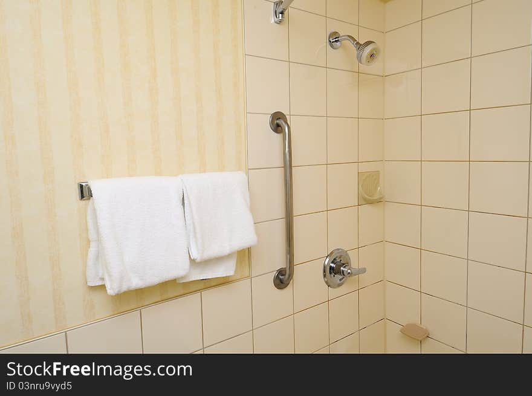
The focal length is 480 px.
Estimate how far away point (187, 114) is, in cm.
145.8
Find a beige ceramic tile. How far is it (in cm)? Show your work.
Position in the image: (108, 336)
Edges: (67, 342), (140, 331)
Apparent span = √((140 - 67)² + (342 - 331)²) = 74 px
Actual span ≈ 21.3 cm
Distance from the camera = focal length · actual span / apparent span = 480 · 21.3 / 74 = 138.2 cm
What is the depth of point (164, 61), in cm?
140.6
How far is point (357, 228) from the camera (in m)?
1.977
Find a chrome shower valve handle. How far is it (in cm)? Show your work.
Position in the image: (339, 268)
Edges: (326, 284), (349, 255)
Apparent span = √((349 - 326)² + (284 - 255)²) = 37 px
Actual span ≈ 14.7 cm
Distance from the camera = focal length · actual span / apparent span = 480 · 14.7 / 37 = 190.7 cm
